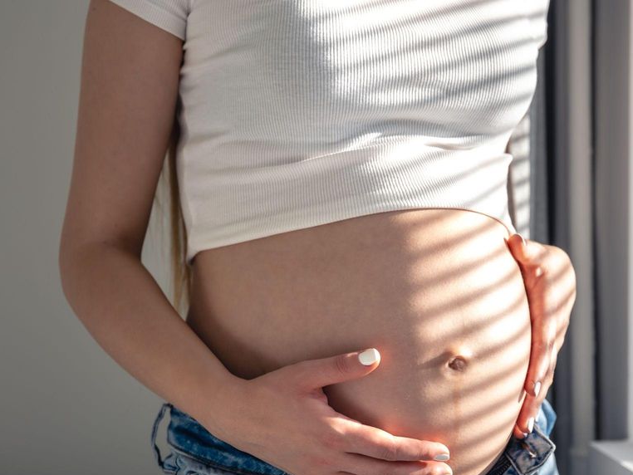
1. Tell me how long the belt loop at (155, 429) is, end to end.
1) 0.023 metres
2) 0.109 metres
3) 0.050 metres
3)
2. Guess how far the belt loop at (155, 429) is from the lens.
1) 0.934 metres
2) 1.865 metres
1)
